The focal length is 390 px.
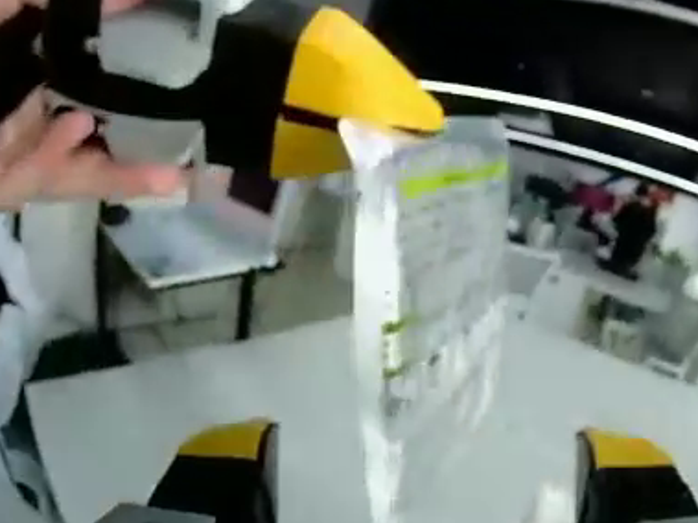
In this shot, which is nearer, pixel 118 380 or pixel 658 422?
pixel 118 380

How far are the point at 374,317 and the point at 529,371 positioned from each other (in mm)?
804

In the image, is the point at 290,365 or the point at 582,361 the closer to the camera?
the point at 290,365

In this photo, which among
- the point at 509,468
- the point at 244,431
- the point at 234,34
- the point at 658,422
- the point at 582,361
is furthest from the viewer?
the point at 582,361

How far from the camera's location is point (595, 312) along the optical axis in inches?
85.60

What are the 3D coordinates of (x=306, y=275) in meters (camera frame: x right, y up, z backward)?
(-0.371, -0.121, -3.401)

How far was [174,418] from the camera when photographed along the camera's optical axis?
43.8cm

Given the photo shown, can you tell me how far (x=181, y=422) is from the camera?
436 mm

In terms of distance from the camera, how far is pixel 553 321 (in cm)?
222.9

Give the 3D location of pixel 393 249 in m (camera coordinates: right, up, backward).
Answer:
(0.011, 0.003, -0.097)

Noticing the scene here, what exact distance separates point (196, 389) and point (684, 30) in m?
3.31

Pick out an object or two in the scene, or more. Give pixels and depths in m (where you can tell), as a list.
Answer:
- see-through packet [430,288]
- table [266,380]: 0.578 m

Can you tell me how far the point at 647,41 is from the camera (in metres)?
1.96

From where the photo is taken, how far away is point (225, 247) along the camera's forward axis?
2.351ft

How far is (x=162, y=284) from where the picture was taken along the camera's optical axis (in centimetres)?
54.4

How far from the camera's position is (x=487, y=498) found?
39.6 cm

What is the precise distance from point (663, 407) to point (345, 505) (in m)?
0.77

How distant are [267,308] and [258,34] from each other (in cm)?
263.5
